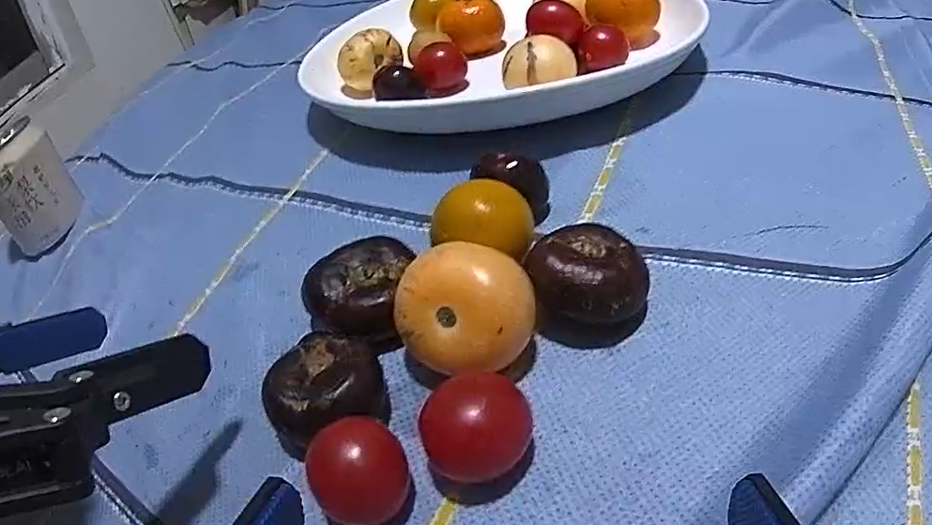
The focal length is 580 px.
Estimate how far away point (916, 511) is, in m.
0.131
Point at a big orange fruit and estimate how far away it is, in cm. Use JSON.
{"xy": [626, 4], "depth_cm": 30.7}
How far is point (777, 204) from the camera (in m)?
0.225
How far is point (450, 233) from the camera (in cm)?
19.6
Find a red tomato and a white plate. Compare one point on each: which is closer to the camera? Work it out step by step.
Red tomato: pixel (475, 420), depth ~ 14.8 cm
White plate: pixel (485, 106), depth ~ 24.7 cm
Compare the depths: 14.8 < 24.7
Closer: red tomato
